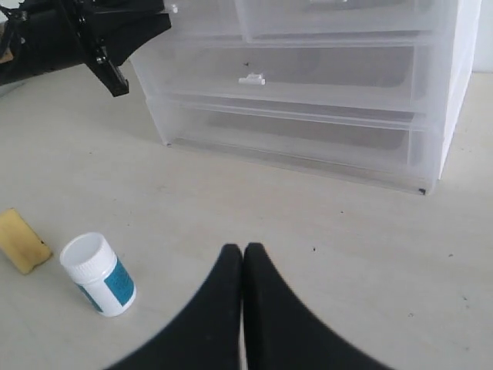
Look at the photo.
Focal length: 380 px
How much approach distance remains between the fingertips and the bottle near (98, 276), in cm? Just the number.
14.8
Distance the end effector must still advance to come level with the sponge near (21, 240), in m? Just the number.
0.244
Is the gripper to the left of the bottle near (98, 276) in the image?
No
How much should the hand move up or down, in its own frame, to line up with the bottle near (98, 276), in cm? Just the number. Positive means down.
10.9
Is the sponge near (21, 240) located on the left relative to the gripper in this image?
Yes
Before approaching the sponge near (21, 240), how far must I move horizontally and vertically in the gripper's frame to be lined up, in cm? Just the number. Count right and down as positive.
[-22.6, 13.4]
